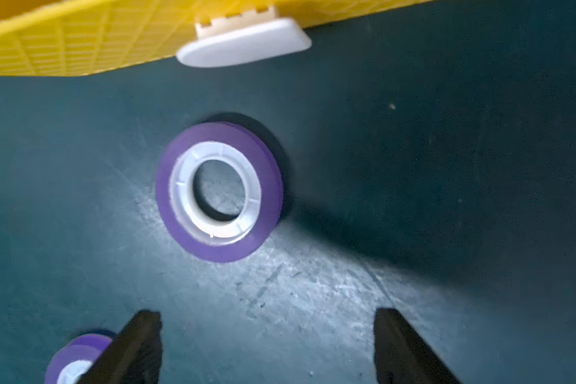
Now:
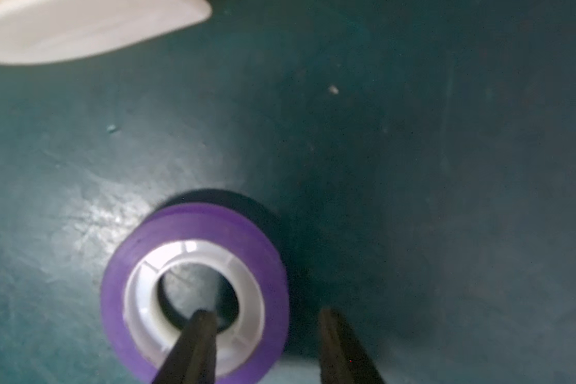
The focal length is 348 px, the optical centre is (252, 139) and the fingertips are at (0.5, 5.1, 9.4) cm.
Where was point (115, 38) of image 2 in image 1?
[252, 57]
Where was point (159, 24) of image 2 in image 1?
[279, 51]
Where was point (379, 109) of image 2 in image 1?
[426, 125]
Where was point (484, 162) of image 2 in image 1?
[512, 177]
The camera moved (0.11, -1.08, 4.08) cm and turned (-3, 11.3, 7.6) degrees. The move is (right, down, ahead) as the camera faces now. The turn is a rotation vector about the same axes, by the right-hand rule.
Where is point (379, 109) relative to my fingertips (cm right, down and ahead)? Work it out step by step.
Match in image 1: (426, 125)
Lens distortion: small
Corrected for the turn = (426, 125) rotated by (3, -11.3, -7.6) degrees = (344, 91)
Shift in x = 344 - 379 = -35 px
Pixels from centre = 344 - 252 = 92 px
Depth = (focal length · move right - pixels from centre · move ahead) / shift = (348 · 0.11 - 92 · 4.08) / (-35) = (38.28 - 375.36) / (-35) = -337.08 / (-35) = 9.6 cm
Right of the camera = (x - centre x) · depth / focal length = (379 - 252) · 9.6 / 348 = 3.5 cm
Down from the camera = (y - centre y) · depth / focal length = (109 - 139) · 9.6 / 348 = -0.8 cm
From the fingertips = (right, down, depth) - fingertips = (3.5, -0.8, 9.6) - (0.5, 5.1, 9.4) = (3.0, -5.9, 0.2) cm
Would the fingertips close on that exact spot? no
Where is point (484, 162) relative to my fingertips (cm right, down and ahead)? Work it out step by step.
Match in image 1: (512, 177)
Lens distortion: small
Corrected for the turn = (512, 177) rotated by (3, -11.3, -7.6) degrees = (419, 129)
Shift in x = 419 - 484 = -65 px
Pixels from centre = 419 - 252 = 167 px
Depth = (focal length · move right - pixels from centre · move ahead) / shift = (348 · 0.11 - 167 · 4.08) / (-65) = (38.28 - 681.36) / (-65) = -643.08 / (-65) = 9.9 cm
Right of the camera = (x - centre x) · depth / focal length = (484 - 252) · 9.9 / 348 = 6.6 cm
Down from the camera = (y - centre y) · depth / focal length = (162 - 139) · 9.9 / 348 = 0.7 cm
From the fingertips = (right, down, depth) - fingertips = (6.6, 0.7, 9.9) - (0.5, 5.1, 9.4) = (6.1, -4.4, 0.5) cm
Would the fingertips close on that exact spot? no
